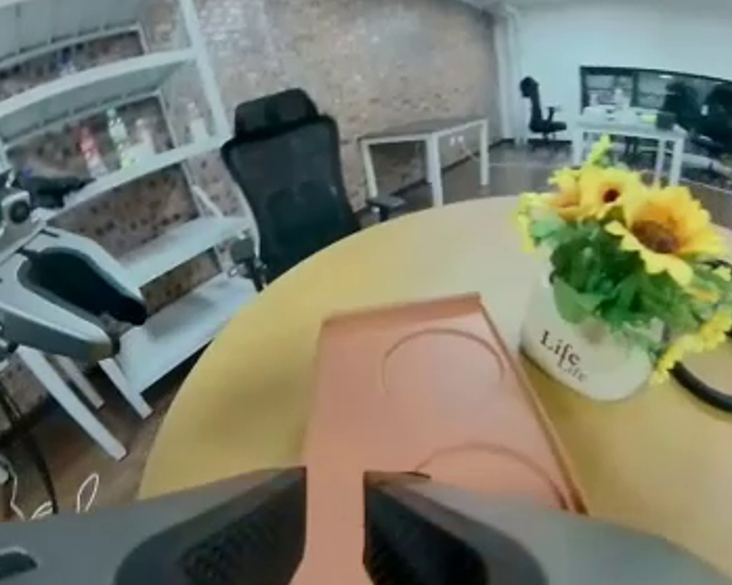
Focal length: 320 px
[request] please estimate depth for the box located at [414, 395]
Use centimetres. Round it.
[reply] Somewhere near 18 cm.
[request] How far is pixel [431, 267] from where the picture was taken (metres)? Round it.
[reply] Looks like 0.44 m.
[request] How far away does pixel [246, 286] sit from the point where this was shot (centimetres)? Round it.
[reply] About 178 cm.
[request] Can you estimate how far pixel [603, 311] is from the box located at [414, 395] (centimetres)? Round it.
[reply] Around 13 cm, point to point.
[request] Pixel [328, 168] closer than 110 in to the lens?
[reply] Yes
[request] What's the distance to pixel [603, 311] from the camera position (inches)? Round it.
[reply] About 7 in.
